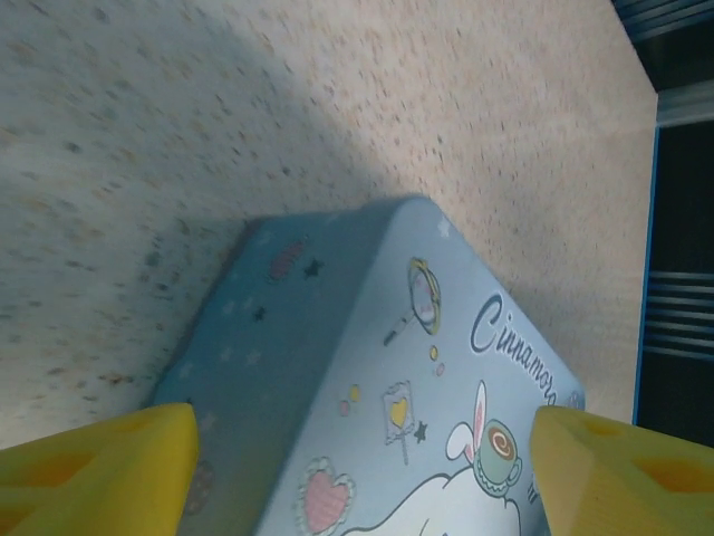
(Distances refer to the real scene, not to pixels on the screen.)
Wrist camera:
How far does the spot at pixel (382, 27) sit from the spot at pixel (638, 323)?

21.8 in

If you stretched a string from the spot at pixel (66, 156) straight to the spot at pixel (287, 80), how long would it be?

3.4 in

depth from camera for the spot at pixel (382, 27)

8.3 in

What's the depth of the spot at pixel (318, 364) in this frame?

3.8 in

